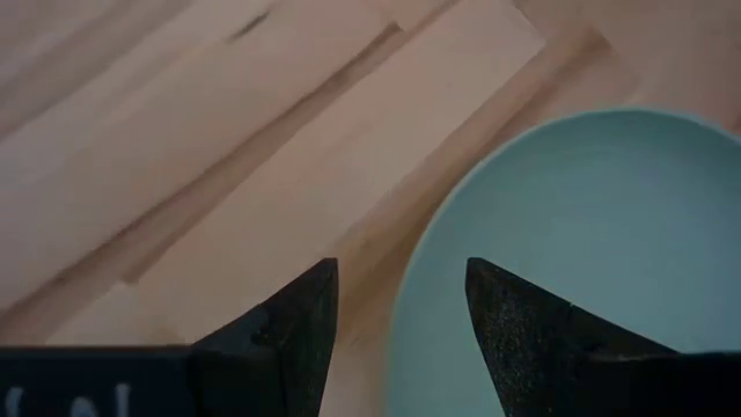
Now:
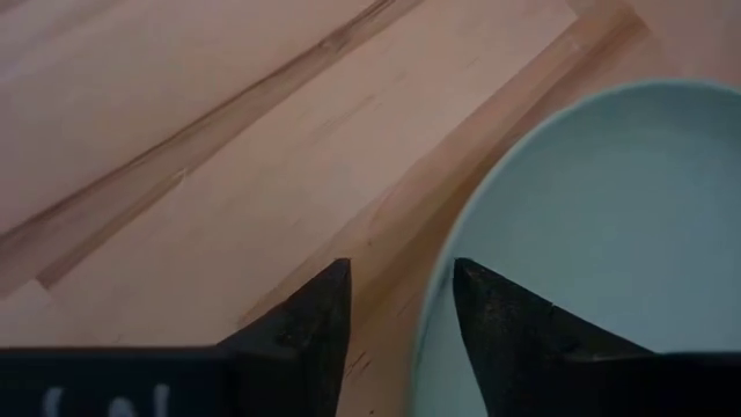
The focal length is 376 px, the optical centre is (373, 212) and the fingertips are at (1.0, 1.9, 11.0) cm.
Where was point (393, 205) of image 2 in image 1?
[384, 213]
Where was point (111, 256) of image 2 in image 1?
[173, 262]
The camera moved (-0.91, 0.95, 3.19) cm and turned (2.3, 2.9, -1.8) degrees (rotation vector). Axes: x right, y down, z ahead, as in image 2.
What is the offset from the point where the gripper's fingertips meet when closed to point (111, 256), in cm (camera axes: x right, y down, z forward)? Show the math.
In image 1: (173, 262)
Lens distortion: small
Without the rotation = (173, 262) rotated by (-2.3, -2.9, 1.8) degrees = (145, 272)
Disparity in x = 145 - 111 = 34 px
Pixels from centre = 145 - 373 = -228 px
Depth = (focal length * move right - pixels from centre * move ahead) / disparity = (376 * (-0.91) - (-228) * 3.19) / 34 = (-342.16 - (-727.32)) / 34 = 385.16 / 34 = 11.3 cm
Right of the camera = (x - centre x) * depth / focal length = (111 - 373) * 11.3 / 376 = -7.9 cm
Down from the camera = (y - centre y) * depth / focal length = (256 - 212) * 11.3 / 376 = 1.3 cm
Offset = (right, down, depth) - fingertips = (-7.9, 1.3, 11.3) - (1.0, 1.9, 11.0) = (-8.9, -0.6, 0.3) cm
Between the fingers? no
